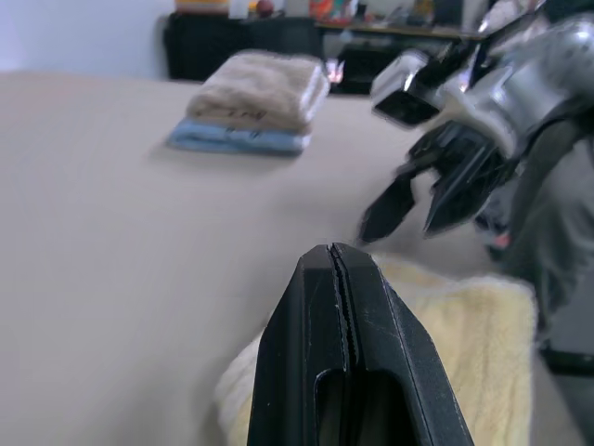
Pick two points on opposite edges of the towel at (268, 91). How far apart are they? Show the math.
Real size ≈ 15.1 cm
Endpoints: (202, 84), (323, 97)
Size in pixels = √((323 − 202)² + (97 − 84)²) = 122 px
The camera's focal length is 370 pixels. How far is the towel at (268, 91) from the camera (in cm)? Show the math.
Distance from the camera = focal length × real size ÷ size in pixels = 370 × 15.1 ÷ 122 = 45.8 cm
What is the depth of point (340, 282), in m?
0.074
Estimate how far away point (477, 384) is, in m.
0.164
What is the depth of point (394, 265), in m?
0.238
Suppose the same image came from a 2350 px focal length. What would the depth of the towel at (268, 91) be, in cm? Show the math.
Distance from the camera = focal length × real size ÷ size in pixels = 2350 × 15.1 ÷ 122 = 290.9 cm
